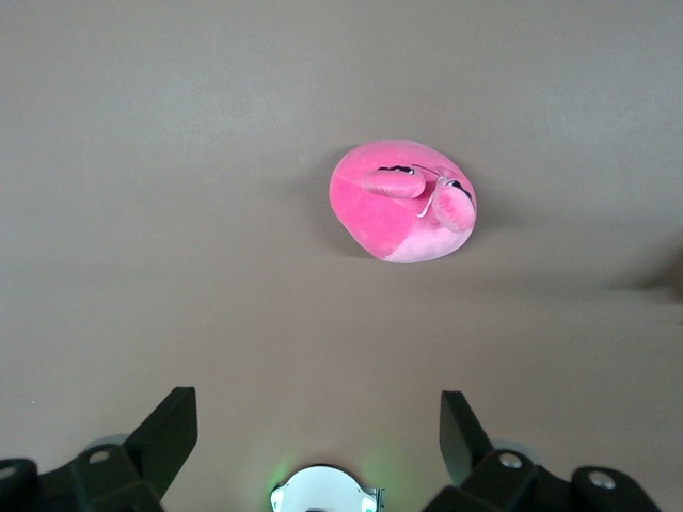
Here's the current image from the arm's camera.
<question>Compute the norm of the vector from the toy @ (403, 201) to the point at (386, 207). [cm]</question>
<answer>approximately 2.4 centimeters</answer>
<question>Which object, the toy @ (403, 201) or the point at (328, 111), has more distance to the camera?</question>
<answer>the point at (328, 111)</answer>
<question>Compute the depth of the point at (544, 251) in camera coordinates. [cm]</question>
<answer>approximately 58.0 centimeters</answer>
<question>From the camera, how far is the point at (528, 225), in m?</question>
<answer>approximately 0.573 meters</answer>
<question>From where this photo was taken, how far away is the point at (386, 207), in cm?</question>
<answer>approximately 44.5 centimeters</answer>
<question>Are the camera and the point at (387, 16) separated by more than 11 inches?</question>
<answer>yes</answer>
